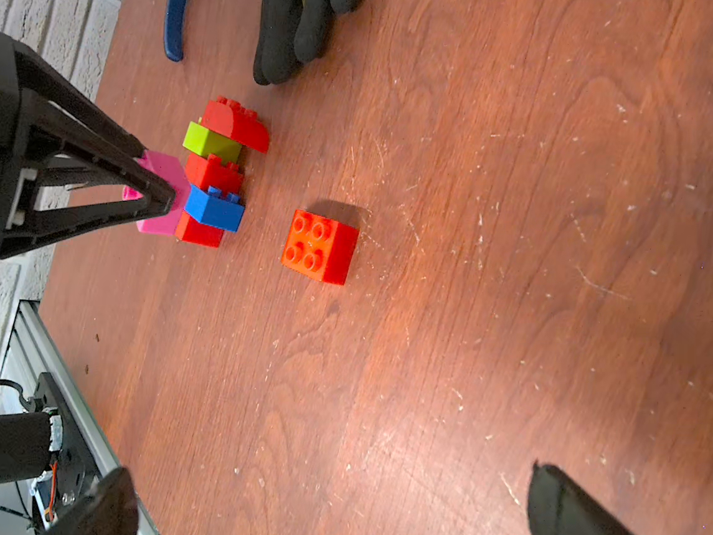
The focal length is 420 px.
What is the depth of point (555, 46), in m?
0.177
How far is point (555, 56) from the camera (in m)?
0.176
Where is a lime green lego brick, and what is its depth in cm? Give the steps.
Pixel: (205, 144)
Endpoints: (186, 133), (238, 159)
Size in the image = sqrt((238 - 186)^2 + (159 - 133)^2) = 58 px
Real size ≈ 4.2 cm
Distance = focal length * real size / size in the image = 420 * 4.2 / 58 = 30.4 cm
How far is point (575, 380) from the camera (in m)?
0.153
